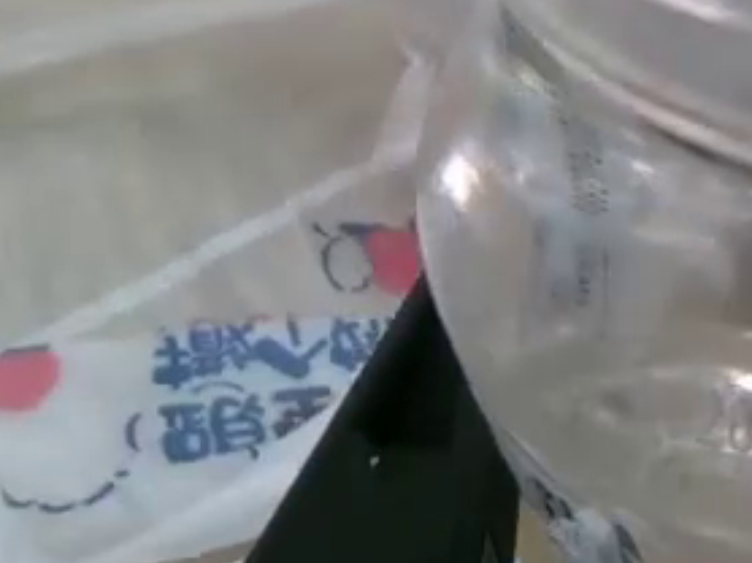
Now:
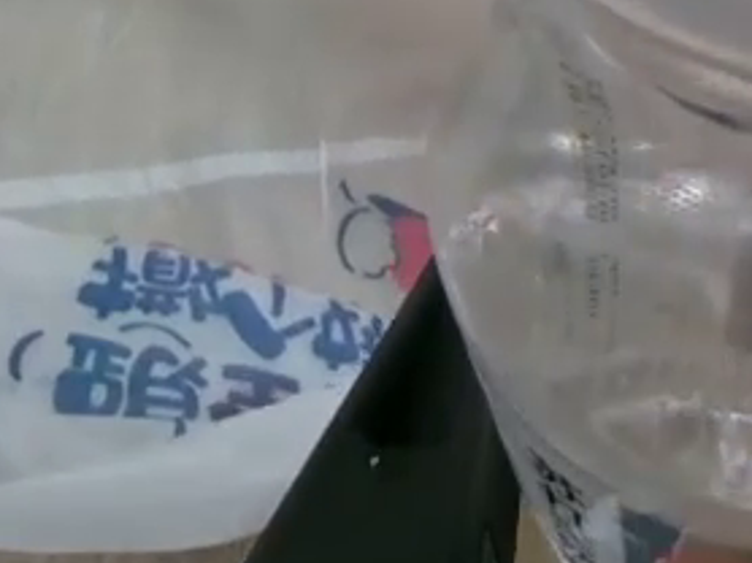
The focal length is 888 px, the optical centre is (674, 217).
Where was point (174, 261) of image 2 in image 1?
[210, 332]
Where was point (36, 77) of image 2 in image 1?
[60, 227]
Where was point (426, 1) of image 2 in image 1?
[328, 50]
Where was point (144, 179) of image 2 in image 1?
[167, 276]
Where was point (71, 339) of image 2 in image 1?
[161, 411]
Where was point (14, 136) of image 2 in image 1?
[64, 278]
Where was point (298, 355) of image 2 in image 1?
[322, 368]
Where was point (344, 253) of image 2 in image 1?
[332, 276]
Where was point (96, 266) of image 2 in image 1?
[157, 354]
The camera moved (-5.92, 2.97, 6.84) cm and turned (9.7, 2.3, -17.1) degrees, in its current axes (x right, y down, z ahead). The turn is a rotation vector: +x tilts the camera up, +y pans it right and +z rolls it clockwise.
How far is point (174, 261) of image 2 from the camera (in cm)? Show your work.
Same point in image 1: (210, 332)
Lens distortion: small
With the camera's turn undone = (210, 332) rotated by (-9.7, -2.3, 17.1) degrees = (115, 335)
Disparity in y = 335 - 261 = 74 px
Pixels from centre = 335 - 217 = 118 px
Depth = (focal length * move down - pixels from centre * move ahead) / disparity = (888 * 2.97 - 118 * 6.84) / 74 = (2637.36 - 807.12) / 74 = 1830.24 / 74 = 24.7 cm
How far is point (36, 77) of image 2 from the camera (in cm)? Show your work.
Same point in image 1: (60, 227)
Lens distortion: too large to triangulate
Estimated depth ≈ 25.9 cm
